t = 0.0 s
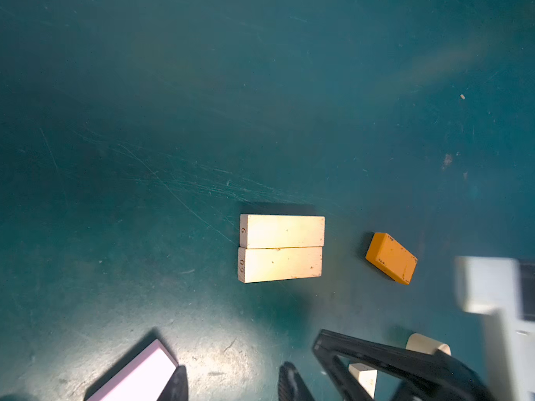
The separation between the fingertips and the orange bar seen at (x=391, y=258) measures 22.8 centimetres.
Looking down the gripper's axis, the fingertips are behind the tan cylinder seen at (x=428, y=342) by 13.7 centimetres.
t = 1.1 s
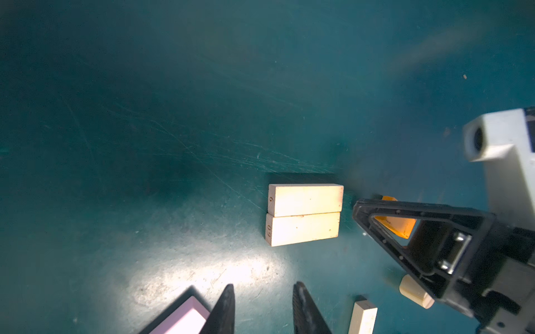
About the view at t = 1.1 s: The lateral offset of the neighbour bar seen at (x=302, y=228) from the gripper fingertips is 3.6 centimetres right.
